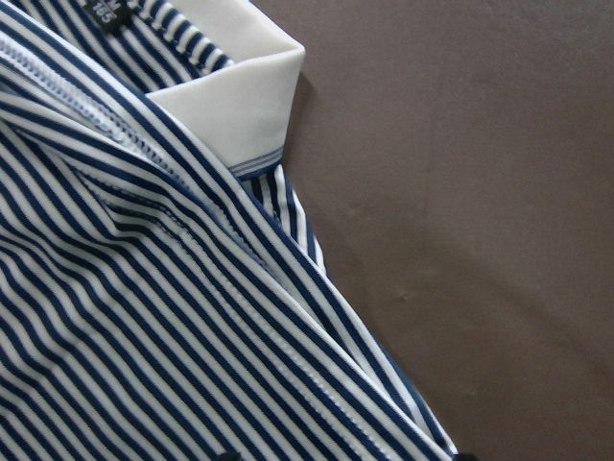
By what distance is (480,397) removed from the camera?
0.502 ft

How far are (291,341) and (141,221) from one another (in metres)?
0.068

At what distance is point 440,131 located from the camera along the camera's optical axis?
161 millimetres

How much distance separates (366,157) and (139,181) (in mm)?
81

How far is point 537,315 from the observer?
15.3 cm

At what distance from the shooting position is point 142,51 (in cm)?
16.7

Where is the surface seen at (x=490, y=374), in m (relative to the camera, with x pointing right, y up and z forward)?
(0.063, -0.050, 0.153)

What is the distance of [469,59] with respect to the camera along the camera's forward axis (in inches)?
6.36

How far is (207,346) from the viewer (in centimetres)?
15.6

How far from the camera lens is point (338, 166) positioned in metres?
0.163

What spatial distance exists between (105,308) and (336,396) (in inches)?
3.48

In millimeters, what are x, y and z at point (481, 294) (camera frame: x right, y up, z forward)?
(61, -23, 155)

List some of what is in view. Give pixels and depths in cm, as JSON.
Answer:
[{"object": "collar", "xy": [240, 97], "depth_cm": 15.1}]

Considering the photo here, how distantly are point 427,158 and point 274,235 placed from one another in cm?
6.2

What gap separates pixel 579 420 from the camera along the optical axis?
150mm
